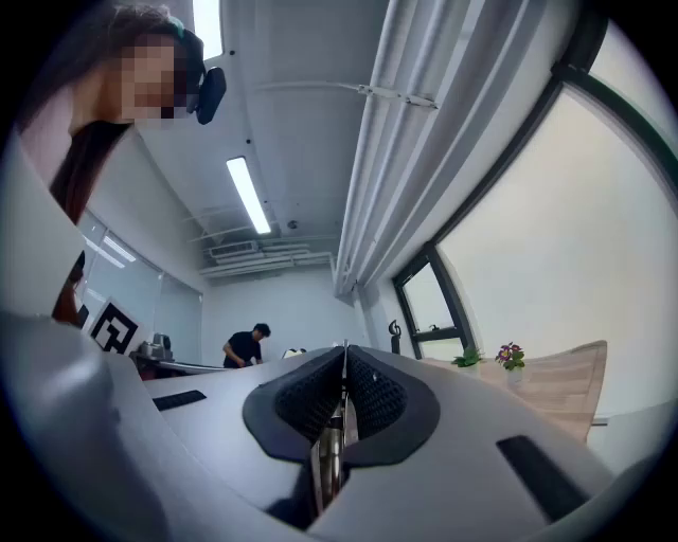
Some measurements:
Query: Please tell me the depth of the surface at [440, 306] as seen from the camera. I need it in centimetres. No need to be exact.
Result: 145 centimetres
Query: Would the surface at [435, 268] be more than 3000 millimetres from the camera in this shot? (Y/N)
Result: N
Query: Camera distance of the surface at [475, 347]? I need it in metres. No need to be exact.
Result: 1.02 metres
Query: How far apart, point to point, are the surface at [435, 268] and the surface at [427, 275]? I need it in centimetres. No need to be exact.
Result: 23 centimetres
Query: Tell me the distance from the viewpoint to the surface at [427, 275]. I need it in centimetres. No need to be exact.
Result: 159 centimetres
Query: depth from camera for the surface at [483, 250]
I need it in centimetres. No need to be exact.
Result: 94 centimetres
